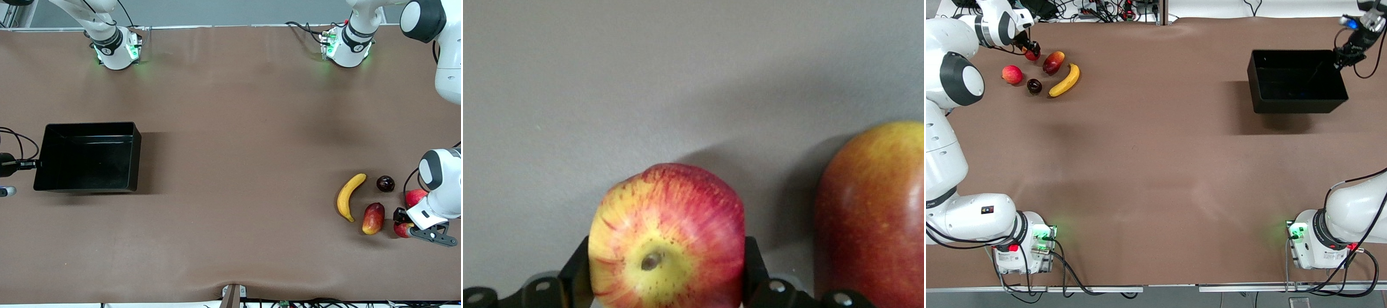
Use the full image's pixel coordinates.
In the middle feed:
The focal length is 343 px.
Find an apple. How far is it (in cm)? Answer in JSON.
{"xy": [666, 248], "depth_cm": 12.7}
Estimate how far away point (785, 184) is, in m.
0.20
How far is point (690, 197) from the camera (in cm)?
13.1
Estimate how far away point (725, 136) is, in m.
0.21
